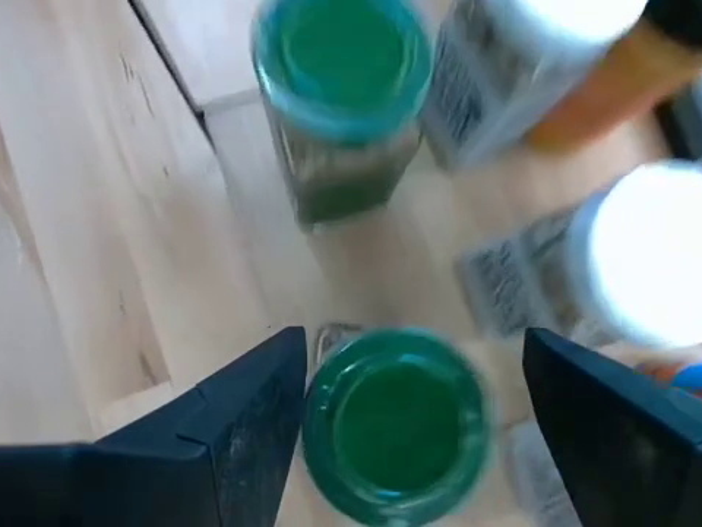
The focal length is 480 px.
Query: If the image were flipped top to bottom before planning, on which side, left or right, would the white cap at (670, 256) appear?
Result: right
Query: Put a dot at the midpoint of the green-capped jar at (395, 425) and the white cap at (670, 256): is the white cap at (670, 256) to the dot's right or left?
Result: right
